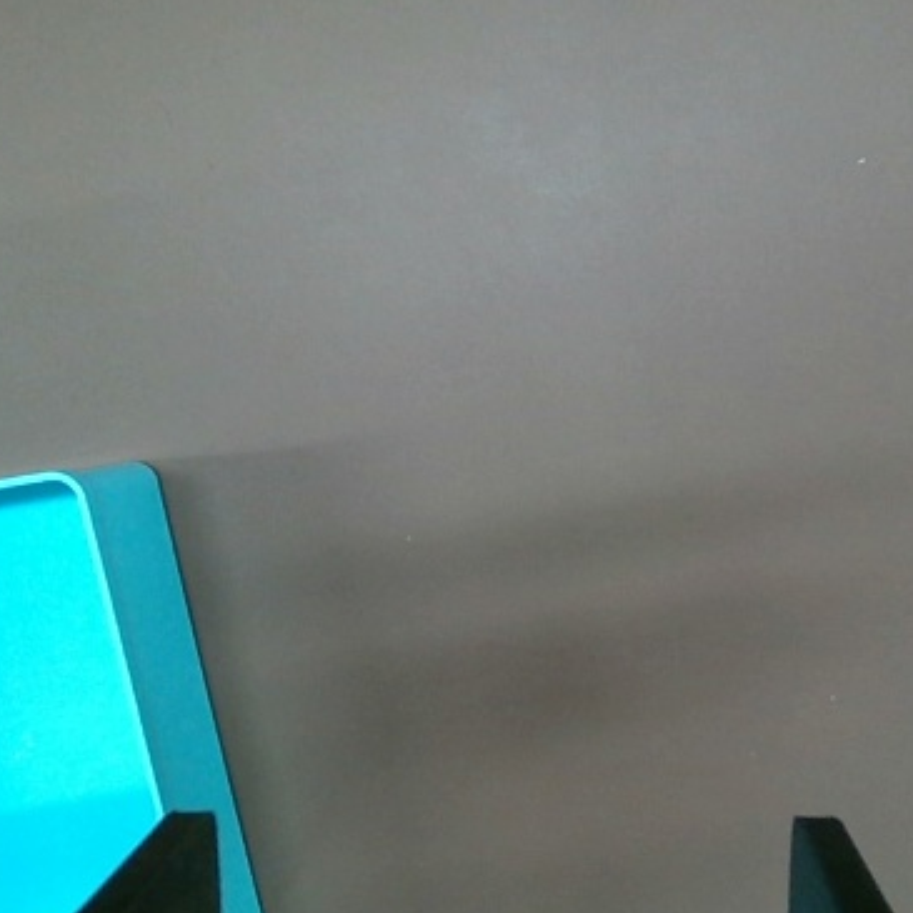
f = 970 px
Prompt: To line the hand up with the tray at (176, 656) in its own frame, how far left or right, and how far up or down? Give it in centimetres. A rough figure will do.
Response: left 21, down 7

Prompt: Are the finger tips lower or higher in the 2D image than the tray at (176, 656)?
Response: lower

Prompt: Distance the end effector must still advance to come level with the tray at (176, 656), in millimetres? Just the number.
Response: 361

